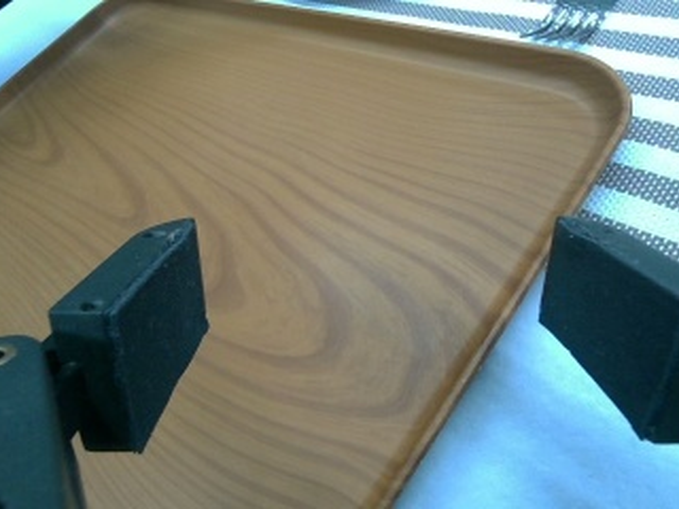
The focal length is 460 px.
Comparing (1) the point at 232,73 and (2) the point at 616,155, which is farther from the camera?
(1) the point at 232,73

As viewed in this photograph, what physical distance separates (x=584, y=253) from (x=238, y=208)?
14.5cm

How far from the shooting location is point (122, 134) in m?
0.26

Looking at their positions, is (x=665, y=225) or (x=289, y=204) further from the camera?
(x=289, y=204)

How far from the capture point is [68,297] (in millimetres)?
72

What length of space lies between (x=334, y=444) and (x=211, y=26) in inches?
10.70

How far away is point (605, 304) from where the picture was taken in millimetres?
86

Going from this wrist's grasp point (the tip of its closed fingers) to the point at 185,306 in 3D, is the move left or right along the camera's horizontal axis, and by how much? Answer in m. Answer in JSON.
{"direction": "left", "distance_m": 0.040}

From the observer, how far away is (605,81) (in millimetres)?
163

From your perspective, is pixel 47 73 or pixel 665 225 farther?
pixel 47 73

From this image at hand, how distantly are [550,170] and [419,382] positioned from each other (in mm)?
88

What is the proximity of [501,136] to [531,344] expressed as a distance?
0.272ft

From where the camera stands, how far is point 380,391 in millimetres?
139

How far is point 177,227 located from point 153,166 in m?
0.16

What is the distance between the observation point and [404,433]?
0.429ft

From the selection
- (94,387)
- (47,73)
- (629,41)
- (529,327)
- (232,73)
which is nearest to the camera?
(94,387)

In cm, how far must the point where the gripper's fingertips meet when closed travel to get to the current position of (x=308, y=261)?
6.5

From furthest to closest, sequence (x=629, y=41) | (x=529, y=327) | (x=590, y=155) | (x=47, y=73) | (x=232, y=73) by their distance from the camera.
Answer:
(x=47, y=73), (x=232, y=73), (x=629, y=41), (x=590, y=155), (x=529, y=327)

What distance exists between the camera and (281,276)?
6.85 inches

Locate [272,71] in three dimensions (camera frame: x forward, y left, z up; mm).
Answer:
(249, 36, 99)

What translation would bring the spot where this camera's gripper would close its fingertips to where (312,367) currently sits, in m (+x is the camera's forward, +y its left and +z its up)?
(0.038, 0.018, -0.031)

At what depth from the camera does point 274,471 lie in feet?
0.45

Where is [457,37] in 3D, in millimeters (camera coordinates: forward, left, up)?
(201, -52, 95)

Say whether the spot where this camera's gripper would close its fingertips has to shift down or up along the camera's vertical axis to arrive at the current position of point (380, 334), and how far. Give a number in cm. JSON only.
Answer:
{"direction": "down", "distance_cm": 1.9}

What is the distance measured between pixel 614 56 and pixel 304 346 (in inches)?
6.66

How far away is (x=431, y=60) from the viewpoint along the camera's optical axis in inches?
8.32

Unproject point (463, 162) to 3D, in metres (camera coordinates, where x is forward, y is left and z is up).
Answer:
(0.175, -0.047, 0.035)
